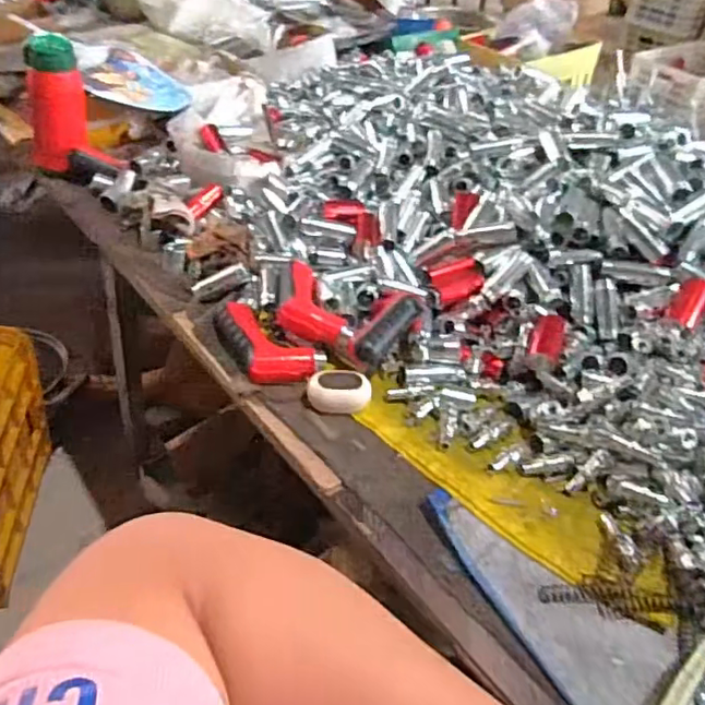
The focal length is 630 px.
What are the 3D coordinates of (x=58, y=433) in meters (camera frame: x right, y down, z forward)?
(-0.590, 0.162, 1.241)

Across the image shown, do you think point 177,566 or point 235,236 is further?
point 235,236

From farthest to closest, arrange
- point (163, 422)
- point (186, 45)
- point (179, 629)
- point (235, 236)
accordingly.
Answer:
point (186, 45) → point (163, 422) → point (235, 236) → point (179, 629)

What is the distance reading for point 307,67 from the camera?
1.18 meters

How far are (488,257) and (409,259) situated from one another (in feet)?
0.31

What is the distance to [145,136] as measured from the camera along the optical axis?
41.38 inches

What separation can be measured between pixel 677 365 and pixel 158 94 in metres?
0.89

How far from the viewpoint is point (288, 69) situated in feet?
3.88

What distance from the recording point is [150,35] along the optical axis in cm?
152.5

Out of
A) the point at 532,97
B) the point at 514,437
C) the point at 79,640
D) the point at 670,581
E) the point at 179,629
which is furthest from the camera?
the point at 532,97

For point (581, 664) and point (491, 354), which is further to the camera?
point (491, 354)

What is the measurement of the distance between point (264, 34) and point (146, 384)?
0.72 metres

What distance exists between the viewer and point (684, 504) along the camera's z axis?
0.58 m

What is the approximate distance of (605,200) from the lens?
796 mm

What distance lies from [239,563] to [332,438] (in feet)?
1.09

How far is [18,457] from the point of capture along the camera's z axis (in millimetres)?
1025

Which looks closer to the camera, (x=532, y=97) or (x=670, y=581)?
(x=670, y=581)

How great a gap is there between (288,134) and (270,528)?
0.67 meters

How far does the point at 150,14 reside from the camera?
151.7cm

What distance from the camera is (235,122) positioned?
3.345 feet

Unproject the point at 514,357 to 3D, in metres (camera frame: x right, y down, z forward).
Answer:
(0.177, 0.004, 0.712)

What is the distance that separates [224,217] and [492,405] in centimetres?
43.2

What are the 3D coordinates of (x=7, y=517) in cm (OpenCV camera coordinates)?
(-55.1, 26.3, 99.2)
